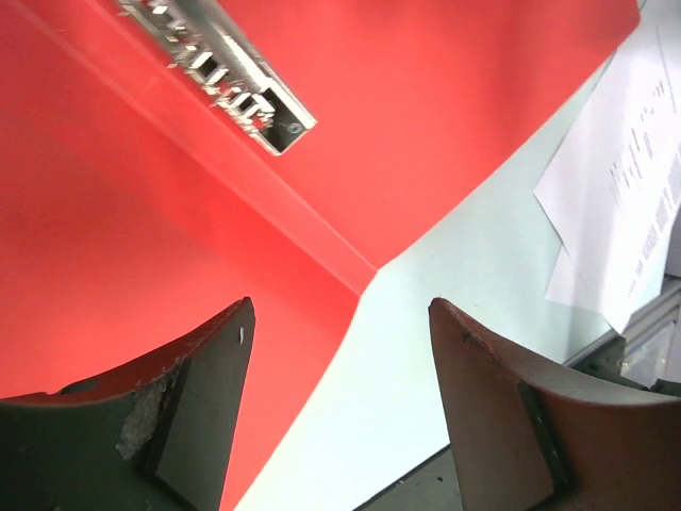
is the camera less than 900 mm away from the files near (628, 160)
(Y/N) Y
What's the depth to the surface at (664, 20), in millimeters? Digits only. 430
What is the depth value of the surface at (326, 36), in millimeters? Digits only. 213
